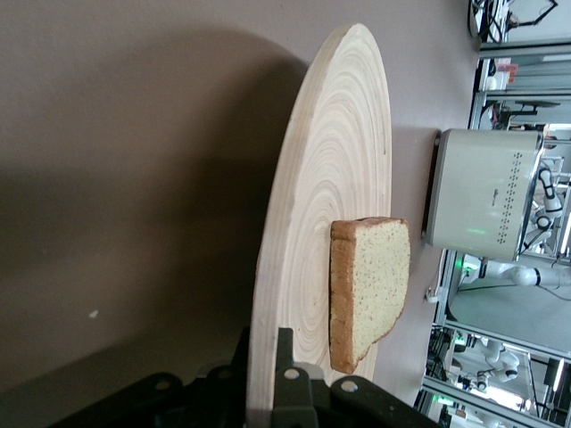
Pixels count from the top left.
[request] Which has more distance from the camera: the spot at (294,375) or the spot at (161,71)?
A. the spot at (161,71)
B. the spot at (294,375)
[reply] A
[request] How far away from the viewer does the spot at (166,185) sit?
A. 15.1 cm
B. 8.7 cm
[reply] A
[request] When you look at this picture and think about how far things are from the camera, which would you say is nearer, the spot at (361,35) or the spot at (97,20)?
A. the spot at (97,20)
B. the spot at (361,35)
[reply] A
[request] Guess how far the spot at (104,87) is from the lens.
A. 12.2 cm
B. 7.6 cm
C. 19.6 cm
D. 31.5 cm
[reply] A
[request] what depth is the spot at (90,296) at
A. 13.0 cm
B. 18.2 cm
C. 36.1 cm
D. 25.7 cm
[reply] A
